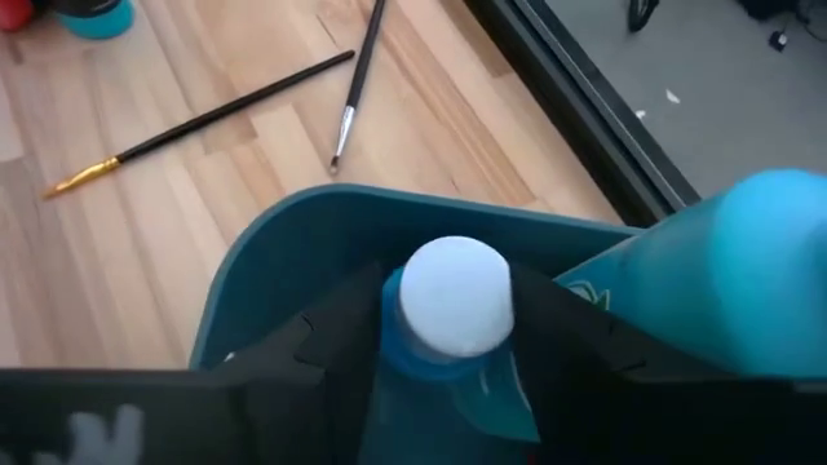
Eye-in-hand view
Euclidean the blue bottle near column 98, row 20–the white cap near column 455, row 288 ... 23 centimetres.
viewer distance to the blue bottle near column 98, row 20 ... 20 centimetres.
